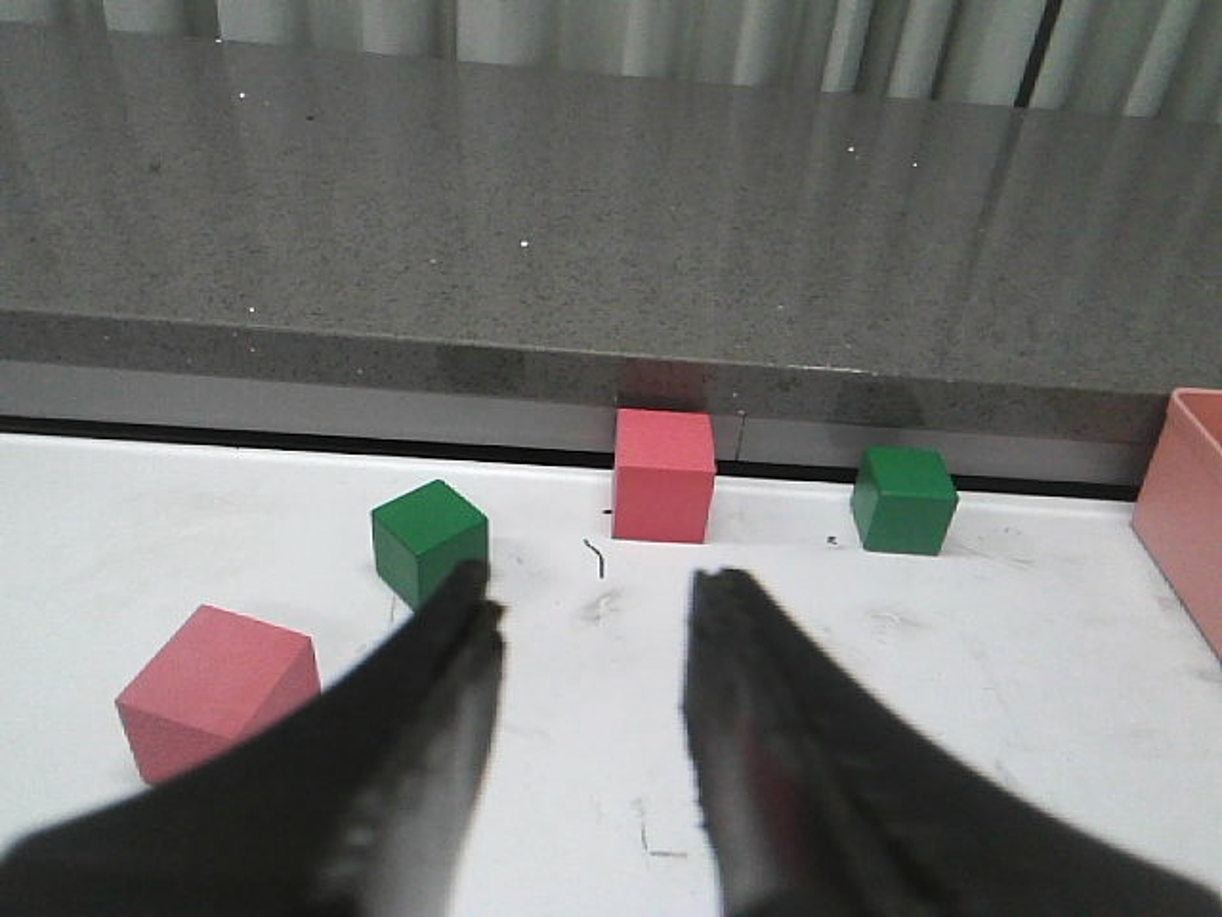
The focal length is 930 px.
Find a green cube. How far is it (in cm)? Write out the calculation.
Position in the image: (905, 497)
Edge pixels: (852, 496), (955, 504)
Size in pixels = √((955 - 852)² + (504 - 496)²) = 103 px
True size ≈ 6.5 cm
Distance = focal length × true size / size in pixels = 930 × 6.5 / 103 = 58.7 cm
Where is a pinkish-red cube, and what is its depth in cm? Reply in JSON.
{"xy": [231, 673], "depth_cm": 41.8}
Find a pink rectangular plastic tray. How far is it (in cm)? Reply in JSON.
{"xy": [1177, 520], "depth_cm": 58.3}
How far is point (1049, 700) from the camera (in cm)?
51.4
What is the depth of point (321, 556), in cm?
56.3
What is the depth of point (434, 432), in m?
0.644
